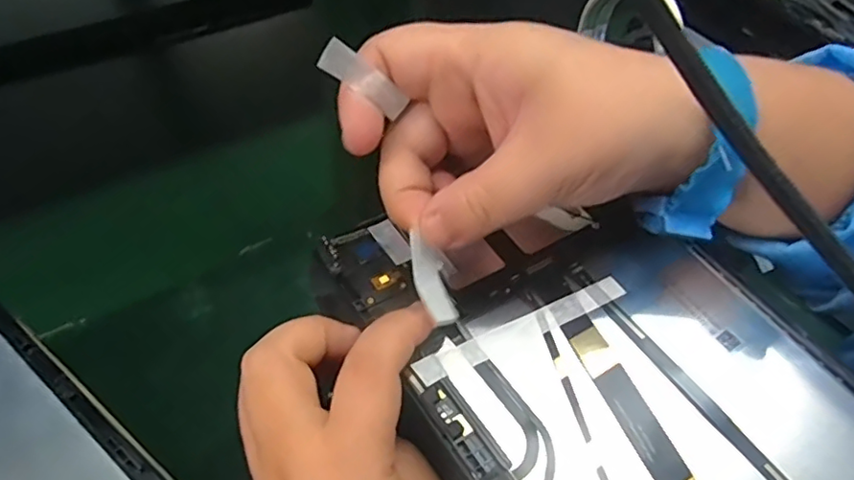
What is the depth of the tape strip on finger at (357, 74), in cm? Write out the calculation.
Edges: (323, 50), (405, 110)
True size: about 3.3 cm
Size in pixels = sqrt((405 - 323)^2 + (110 - 50)^2) = 102 px
Focal length: about 590 px
Distance from the camera = focal length * true size / size in pixels = 590 * 3.3 / 102 = 19.1 cm
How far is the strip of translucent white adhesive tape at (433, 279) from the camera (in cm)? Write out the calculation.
Edges: (417, 233), (437, 326)
True size: about 3.3 cm
Size in pixels = sqrt((437 - 417)^2 + (326 - 233)^2) = 95 px
Distance from the camera = focal length * true size / size in pixels = 590 * 3.3 / 95 = 20.5 cm
